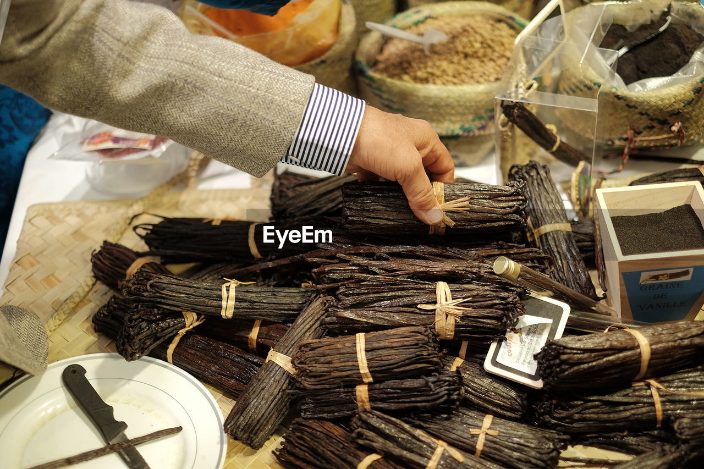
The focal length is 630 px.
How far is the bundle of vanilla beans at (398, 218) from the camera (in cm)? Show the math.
Endpoints: (343, 207), (525, 207)
Real span ≈ 16.8 cm
Span in pixels = 525 - 343 = 182 px
Distance = focal length · real span / span in pixels = 630 · 16.8 / 182 = 58.2 cm
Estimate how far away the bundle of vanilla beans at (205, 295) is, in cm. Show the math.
Endpoints: (121, 286), (304, 308)
Real span ≈ 17.4 cm
Span in pixels = √((304 - 121)² + (308 - 286)²) = 184 px
Distance = focal length · real span / span in pixels = 630 · 17.4 / 184 = 59.6 cm
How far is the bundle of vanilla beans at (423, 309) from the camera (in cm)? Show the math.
Endpoints: (333, 304), (519, 315)
Real span ≈ 16.0 cm
Span in pixels = √((519 - 333)² + (315 - 304)²) = 186 px
Distance = focal length · real span / span in pixels = 630 · 16.0 / 186 = 54.2 cm
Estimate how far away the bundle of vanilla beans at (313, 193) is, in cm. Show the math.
Endpoints: (275, 180), (357, 180)
Real span ≈ 9.2 cm
Span in pixels = 357 - 275 = 82 px
Distance = focal length · real span / span in pixels = 630 · 9.2 / 82 = 70.7 cm
